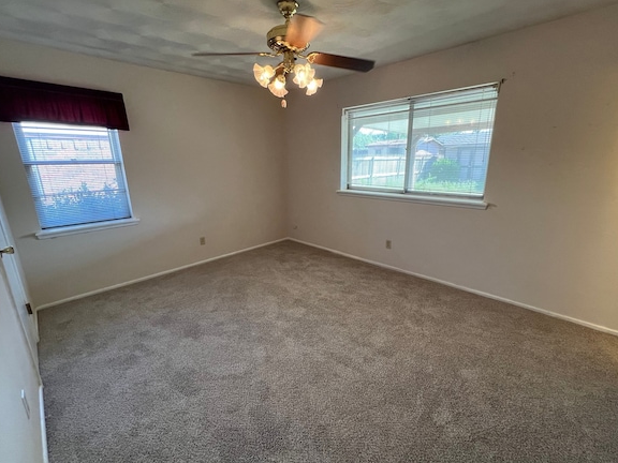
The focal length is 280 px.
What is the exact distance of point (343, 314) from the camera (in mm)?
2591

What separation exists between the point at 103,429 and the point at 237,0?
268 centimetres

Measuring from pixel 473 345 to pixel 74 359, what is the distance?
2.99 m

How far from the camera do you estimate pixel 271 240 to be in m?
4.81

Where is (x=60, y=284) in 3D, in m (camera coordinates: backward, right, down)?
(-2.85, -2.54, 0.54)

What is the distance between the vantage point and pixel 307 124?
414cm

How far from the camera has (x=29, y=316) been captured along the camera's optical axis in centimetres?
221

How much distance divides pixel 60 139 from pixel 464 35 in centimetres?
383

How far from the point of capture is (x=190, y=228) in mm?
3750

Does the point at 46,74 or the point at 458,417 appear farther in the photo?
the point at 46,74

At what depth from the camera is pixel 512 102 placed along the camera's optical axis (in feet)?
7.94

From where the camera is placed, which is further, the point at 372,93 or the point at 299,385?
the point at 372,93

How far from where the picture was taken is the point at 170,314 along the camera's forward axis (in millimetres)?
2633

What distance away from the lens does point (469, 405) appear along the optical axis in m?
1.64

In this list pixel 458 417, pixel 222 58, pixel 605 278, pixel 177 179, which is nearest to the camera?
pixel 458 417

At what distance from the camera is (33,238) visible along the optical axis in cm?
266

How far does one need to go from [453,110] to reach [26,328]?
3.93 meters

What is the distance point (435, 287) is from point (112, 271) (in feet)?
12.0

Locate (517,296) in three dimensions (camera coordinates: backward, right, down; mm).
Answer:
(-2687, 2021, 627)

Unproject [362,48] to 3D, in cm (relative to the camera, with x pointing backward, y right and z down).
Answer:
(-261, 50, -173)

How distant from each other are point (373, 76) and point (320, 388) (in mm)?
3290

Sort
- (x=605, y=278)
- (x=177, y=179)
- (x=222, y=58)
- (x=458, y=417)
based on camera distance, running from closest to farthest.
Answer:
(x=458, y=417) → (x=605, y=278) → (x=222, y=58) → (x=177, y=179)
